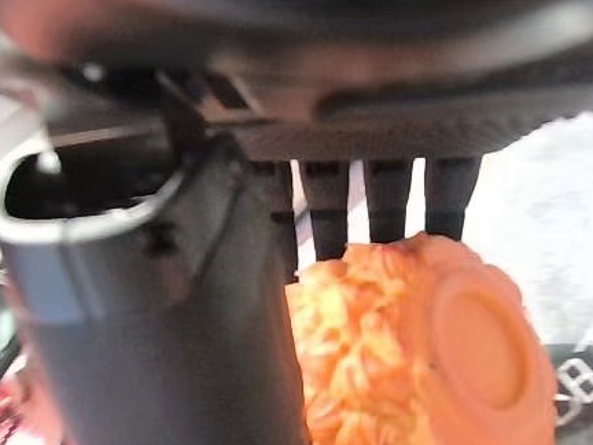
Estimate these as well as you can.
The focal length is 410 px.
Tell me if the spot at column 471, row 440 is beyond 3.5 centimetres from the camera. Yes or no?
yes
is the spot at column 437, row 348 more distant from the lens than the spot at column 76, row 423
Yes or no?
yes
Depth order question: does the spot at column 109, row 444 come after the spot at column 449, row 359 going away from the camera? Yes or no?
no
Would you say the spot at column 487, row 357 sits under 6 centimetres away from the camera? Yes or no?
no
What's the range from the camera to the spot at column 319, row 317? Tell me briefly.
Depth: 9.4 centimetres.
How far is it from the spot at column 76, row 423 over to the spot at column 449, row 359? Tell me briefly.
About 6.8 centimetres apart.
What's the distance between the spot at column 437, row 348 and the spot at column 487, row 357? Tell me briefly.
1.5 centimetres or so.
